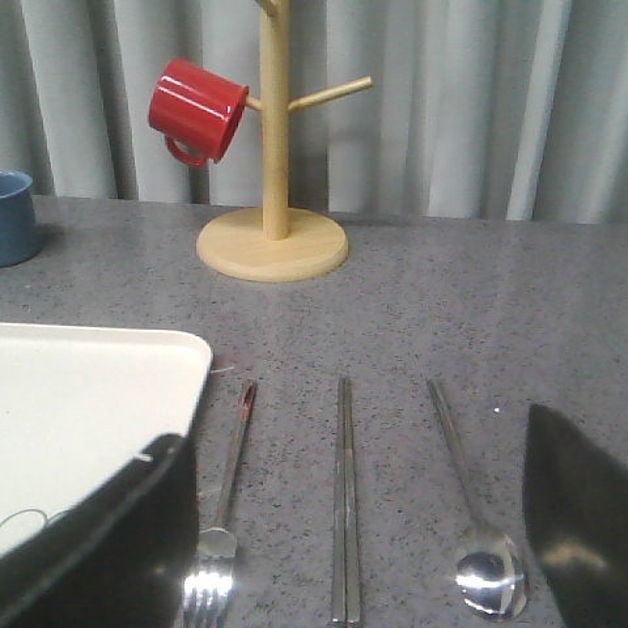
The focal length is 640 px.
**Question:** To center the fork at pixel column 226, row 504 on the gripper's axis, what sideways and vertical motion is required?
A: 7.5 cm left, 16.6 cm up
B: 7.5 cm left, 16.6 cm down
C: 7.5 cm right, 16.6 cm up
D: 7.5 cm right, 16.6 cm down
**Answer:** B

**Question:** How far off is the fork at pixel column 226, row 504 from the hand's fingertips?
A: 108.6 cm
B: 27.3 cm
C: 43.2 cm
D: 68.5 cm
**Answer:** B

